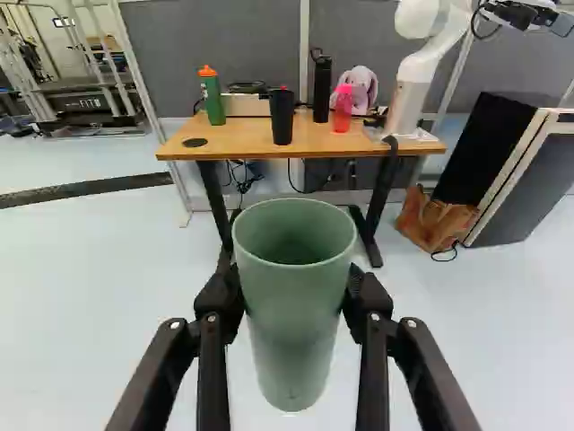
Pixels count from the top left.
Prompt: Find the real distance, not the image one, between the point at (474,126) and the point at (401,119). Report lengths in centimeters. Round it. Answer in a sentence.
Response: The point at (401,119) lies at a distance from the point at (474,126) of about 66 centimeters.

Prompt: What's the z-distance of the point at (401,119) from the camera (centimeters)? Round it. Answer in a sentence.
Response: The camera sees the point at (401,119) at a depth of 81 centimeters.

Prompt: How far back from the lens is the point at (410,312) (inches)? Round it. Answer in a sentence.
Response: The point at (410,312) lies at roughly 41 inches from the camera.

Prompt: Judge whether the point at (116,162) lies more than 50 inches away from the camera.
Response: yes

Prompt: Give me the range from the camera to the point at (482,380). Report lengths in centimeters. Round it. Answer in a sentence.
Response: The point at (482,380) lies at roughly 82 centimeters from the camera.

